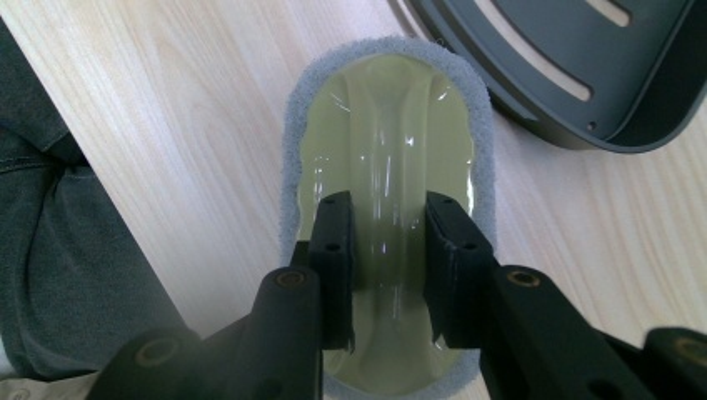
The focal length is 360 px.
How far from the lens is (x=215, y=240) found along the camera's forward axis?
211 millimetres

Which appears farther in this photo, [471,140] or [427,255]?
[471,140]

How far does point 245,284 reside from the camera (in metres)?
0.21

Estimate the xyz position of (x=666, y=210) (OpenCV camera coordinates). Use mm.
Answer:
(178, 6, 205)

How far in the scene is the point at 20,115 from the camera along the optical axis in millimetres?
303

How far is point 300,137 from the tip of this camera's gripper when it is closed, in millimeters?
39

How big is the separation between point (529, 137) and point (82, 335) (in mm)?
364

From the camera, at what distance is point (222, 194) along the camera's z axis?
207 millimetres

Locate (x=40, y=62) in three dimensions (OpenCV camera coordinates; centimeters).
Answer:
(-17.0, -7.5, 19.6)

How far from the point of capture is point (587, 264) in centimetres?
21.2

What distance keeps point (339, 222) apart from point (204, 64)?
0.15 metres

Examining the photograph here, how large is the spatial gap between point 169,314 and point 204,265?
0.11 metres

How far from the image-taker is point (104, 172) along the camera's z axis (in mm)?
206

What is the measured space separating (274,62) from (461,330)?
0.17m

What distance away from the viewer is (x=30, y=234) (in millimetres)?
297

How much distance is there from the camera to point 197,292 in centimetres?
21.7

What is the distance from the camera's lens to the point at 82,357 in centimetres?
29.9

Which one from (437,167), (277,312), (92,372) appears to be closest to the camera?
(277,312)

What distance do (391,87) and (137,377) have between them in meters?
0.08

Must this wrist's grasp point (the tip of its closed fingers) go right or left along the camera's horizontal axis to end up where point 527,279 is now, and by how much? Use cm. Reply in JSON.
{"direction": "right", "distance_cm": 2.6}

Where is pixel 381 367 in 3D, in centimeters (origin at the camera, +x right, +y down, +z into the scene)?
(0.7, 4.4, 9.4)

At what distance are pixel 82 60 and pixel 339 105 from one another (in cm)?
17.4

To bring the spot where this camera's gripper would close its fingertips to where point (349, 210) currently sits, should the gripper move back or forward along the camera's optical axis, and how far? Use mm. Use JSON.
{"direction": "back", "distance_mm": 19}

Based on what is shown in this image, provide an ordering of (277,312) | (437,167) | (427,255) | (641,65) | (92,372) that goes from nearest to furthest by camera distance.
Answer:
(277,312) → (427,255) → (437,167) → (641,65) → (92,372)

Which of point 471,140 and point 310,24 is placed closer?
point 471,140

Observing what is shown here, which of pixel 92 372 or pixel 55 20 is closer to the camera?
pixel 55 20

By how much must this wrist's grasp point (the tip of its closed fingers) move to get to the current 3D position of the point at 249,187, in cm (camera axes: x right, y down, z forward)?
(-6.8, -1.3, 9.3)
